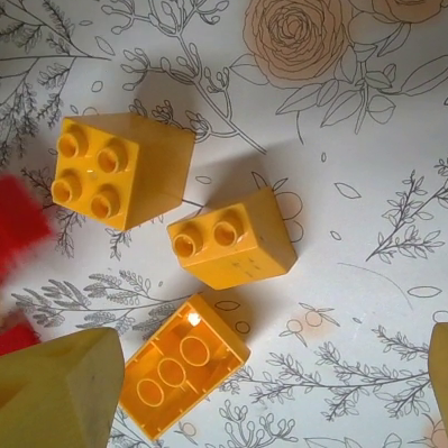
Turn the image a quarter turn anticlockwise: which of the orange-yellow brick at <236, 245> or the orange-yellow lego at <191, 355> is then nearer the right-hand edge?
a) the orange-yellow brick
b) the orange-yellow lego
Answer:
b
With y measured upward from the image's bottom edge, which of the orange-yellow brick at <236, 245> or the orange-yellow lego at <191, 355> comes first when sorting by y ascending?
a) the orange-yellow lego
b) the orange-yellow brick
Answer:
a
